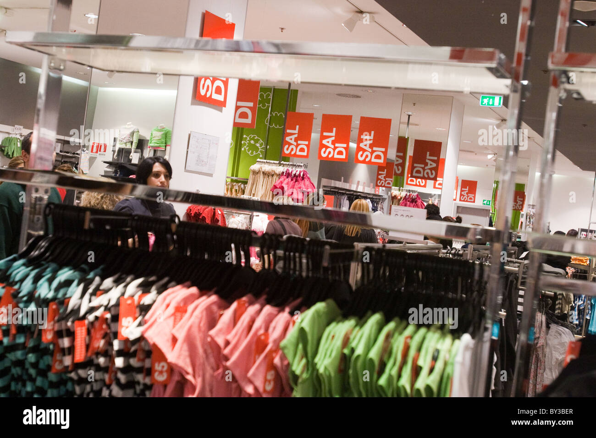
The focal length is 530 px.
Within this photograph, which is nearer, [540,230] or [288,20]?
[540,230]

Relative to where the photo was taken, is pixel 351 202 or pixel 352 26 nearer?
pixel 352 26

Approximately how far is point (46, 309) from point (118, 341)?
0.32 metres

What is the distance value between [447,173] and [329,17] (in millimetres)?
5512

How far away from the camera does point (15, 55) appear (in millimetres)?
11227

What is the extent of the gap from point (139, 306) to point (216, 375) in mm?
359

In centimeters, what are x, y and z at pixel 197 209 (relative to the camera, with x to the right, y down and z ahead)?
(-106, -10, 553)

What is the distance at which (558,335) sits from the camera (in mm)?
3225

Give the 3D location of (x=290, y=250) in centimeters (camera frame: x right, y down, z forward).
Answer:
(-3, 11, 185)

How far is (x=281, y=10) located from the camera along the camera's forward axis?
25.6 ft

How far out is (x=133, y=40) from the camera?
188 centimetres

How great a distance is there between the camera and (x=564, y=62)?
1602 mm

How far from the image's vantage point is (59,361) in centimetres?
184

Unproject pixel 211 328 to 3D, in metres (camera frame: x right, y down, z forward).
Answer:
(-0.29, 0.36, 1.75)

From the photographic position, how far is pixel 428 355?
1460 millimetres

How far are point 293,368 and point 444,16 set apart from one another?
6.62 metres

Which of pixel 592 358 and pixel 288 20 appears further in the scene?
pixel 288 20

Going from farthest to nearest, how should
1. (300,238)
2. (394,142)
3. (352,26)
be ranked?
(394,142)
(352,26)
(300,238)

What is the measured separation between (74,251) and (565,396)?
5.84 feet

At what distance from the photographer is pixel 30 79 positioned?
12312mm

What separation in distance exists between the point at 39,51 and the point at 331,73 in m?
1.24

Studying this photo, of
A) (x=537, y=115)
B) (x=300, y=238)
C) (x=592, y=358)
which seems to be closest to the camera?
(x=592, y=358)

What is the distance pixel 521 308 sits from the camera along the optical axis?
359 cm
